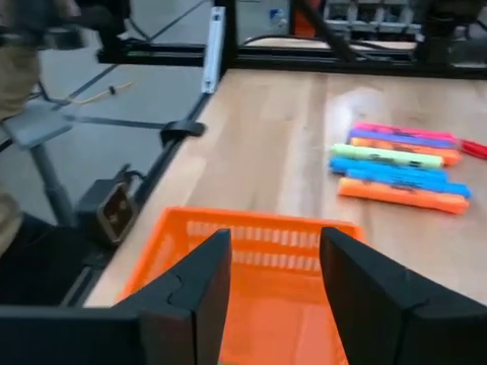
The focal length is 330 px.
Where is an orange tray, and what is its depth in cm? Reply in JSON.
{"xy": [281, 329], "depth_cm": 24.2}
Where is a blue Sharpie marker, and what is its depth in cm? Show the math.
Position in the image: (342, 165)
Edges: (329, 164), (447, 174)
Span in the image = sqrt((447 - 329)**2 + (174 - 164)**2) = 118 px
Real span ~ 12.2 cm
Depth = focal length * real span / span in the image = 330 * 12.2 / 118 = 34.1 cm
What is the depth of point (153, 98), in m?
2.42
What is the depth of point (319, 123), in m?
0.46
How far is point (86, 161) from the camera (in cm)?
185.2
